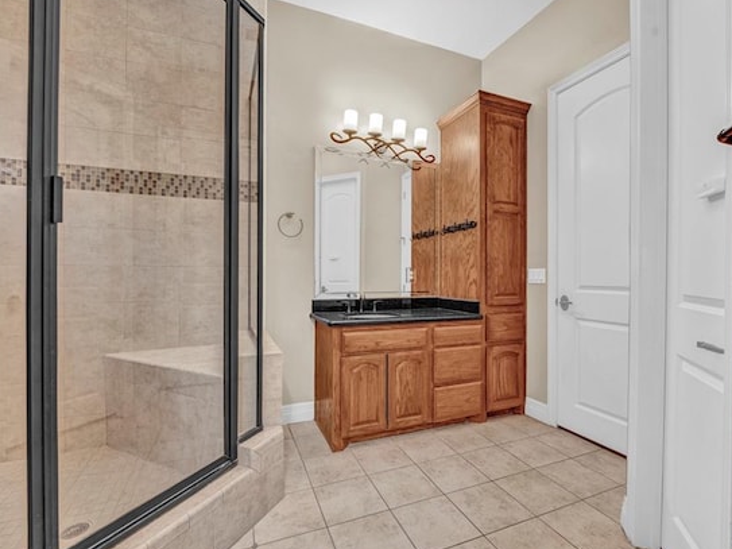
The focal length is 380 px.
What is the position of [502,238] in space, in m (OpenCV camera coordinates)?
(1.02, -0.27, 2.78)

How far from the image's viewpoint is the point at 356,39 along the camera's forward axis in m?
2.96

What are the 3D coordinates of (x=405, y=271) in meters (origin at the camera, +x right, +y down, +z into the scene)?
(0.32, -0.02, 3.02)

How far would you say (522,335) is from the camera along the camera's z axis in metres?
2.86

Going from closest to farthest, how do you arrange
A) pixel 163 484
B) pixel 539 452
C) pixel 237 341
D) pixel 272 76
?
pixel 163 484 < pixel 237 341 < pixel 539 452 < pixel 272 76

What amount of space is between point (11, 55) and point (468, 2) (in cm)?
268

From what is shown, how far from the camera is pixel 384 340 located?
95.4 inches

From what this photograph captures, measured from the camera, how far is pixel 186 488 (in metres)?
1.47

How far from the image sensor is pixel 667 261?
1.35 meters

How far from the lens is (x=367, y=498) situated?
5.90 feet

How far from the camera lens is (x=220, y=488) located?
1495 mm

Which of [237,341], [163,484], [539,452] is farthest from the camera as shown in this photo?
[539,452]

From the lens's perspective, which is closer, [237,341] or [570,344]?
[237,341]

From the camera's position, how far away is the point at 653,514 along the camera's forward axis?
138cm

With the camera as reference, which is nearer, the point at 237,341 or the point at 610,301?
the point at 237,341

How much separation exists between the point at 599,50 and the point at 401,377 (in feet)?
7.94

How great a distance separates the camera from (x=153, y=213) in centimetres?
222

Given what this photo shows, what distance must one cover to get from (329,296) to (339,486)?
4.32 ft

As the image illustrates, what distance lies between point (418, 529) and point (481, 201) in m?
2.03

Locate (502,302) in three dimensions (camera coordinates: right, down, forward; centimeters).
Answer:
(101, 21, 278)

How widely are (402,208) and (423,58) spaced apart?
4.32ft

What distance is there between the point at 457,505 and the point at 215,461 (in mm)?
1094

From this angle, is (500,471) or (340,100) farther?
(340,100)
